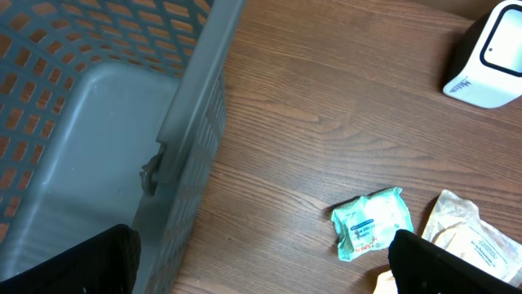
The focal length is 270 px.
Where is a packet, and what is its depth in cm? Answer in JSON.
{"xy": [369, 219], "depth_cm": 36.6}
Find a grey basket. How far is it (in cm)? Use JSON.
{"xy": [112, 106], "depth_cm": 39.6}
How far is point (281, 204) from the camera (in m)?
0.394
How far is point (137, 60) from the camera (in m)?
0.379
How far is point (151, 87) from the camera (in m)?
0.404
